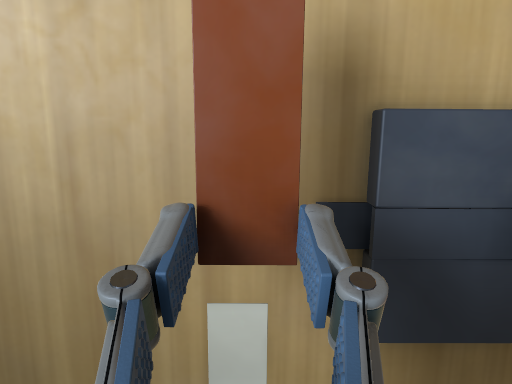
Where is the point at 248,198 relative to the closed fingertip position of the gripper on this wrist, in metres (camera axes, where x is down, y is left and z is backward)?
(-0.019, -0.001, -0.012)

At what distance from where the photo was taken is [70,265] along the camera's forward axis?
24.4 centimetres

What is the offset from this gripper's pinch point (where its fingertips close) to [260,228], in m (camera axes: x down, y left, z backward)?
(-0.006, -0.006, -0.015)

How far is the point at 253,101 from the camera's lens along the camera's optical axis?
5.50 inches

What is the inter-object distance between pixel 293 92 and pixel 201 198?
59mm

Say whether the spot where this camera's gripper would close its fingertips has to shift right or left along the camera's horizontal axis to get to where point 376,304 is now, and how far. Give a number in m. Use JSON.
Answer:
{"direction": "right", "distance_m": 0.037}

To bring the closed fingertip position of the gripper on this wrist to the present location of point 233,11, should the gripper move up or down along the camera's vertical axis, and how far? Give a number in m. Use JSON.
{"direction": "up", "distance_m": 0.093}

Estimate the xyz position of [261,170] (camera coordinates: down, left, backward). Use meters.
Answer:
(-0.009, -0.002, -0.145)

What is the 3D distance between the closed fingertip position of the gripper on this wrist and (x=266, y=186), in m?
0.028

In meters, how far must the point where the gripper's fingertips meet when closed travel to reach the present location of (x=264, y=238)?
0.017

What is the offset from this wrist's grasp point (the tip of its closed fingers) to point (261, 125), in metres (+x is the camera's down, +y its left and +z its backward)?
(-0.050, -0.006, -0.007)

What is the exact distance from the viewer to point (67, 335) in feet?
0.832

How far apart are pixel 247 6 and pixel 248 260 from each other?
0.106 m

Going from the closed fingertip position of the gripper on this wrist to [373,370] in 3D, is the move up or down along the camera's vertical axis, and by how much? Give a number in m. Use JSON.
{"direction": "down", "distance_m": 0.021}

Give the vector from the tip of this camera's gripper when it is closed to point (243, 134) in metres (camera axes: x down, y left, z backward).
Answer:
(-0.046, 0.001, -0.007)

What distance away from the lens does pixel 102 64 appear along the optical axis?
0.219 meters

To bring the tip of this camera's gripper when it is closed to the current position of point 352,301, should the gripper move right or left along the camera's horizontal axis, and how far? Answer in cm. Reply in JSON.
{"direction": "right", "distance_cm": 3.0}

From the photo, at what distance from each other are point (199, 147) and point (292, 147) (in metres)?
0.040

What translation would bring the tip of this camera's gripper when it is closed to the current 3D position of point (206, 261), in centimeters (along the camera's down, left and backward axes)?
(1.0, 1.9, -1.8)

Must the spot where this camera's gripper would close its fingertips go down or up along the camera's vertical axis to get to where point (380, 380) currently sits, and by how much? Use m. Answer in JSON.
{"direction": "down", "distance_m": 0.023}
